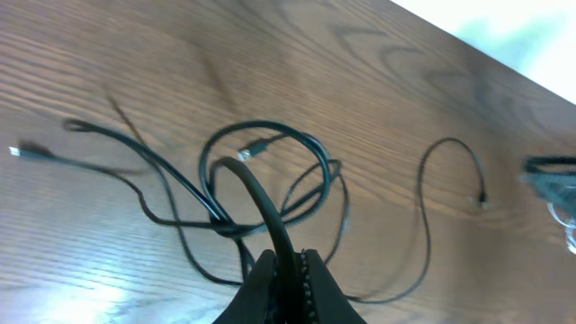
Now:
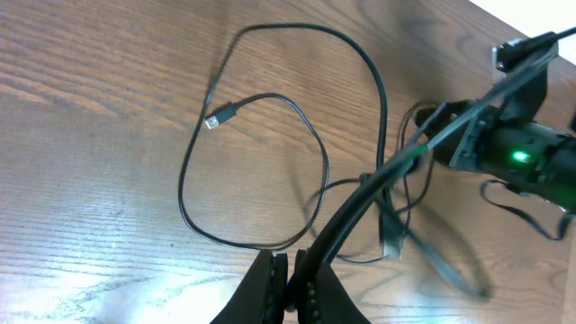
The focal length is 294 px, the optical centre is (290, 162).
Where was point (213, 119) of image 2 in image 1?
[246, 152]
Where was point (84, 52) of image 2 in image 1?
[143, 91]
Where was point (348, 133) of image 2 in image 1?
[369, 172]
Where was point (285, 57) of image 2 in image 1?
[314, 100]
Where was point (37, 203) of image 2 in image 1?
[89, 220]
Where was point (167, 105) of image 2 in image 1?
[208, 139]
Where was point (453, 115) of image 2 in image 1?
moved
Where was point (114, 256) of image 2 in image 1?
[148, 274]
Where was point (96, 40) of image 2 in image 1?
[154, 81]
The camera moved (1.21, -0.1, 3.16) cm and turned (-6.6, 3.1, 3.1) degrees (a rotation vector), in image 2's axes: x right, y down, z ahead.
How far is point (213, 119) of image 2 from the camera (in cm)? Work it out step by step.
Same point in image 1: (246, 152)
Lens distortion: small
Without the rotation = (246, 152) rotated by (6.6, -3.1, -3.1) degrees = (228, 120)
Disparity in x = 228 - 213 = 15 px
Pixels from centre = 228 - 290 = -62 px
Depth = (focal length × move right - pixels from centre × move ahead) / disparity = (294 × 1.21 - (-62) × 3.16) / 15 = (355.74 - (-195.92)) / 15 = 551.66 / 15 = 36.8 cm
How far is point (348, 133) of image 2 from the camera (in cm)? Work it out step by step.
Same point in image 1: (369, 172)
Lens distortion: small
Without the rotation = (369, 172) rotated by (6.6, -3.1, -3.1) degrees = (352, 134)
Disparity in x = 352 - 348 = 4 px, too small to triangulate
Depth ≈ 46.0 cm
